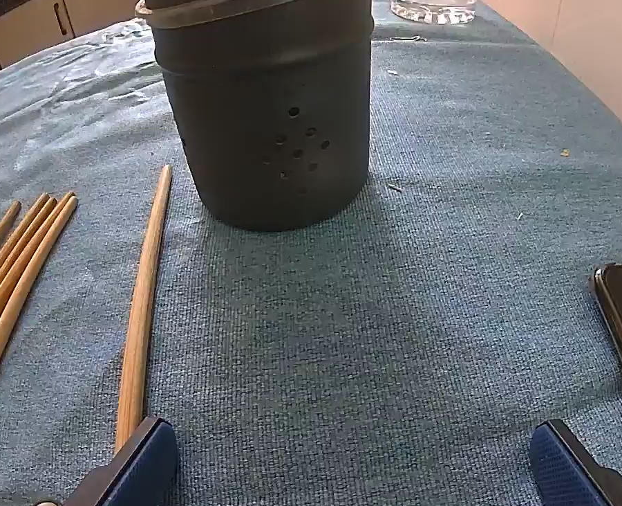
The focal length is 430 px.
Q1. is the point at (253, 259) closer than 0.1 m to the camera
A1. no

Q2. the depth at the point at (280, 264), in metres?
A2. Around 0.151 m.

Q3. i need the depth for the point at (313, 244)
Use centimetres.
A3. 15.7 cm, roughly.

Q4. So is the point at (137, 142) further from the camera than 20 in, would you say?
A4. no

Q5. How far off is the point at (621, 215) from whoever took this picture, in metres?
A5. That's 0.156 m.

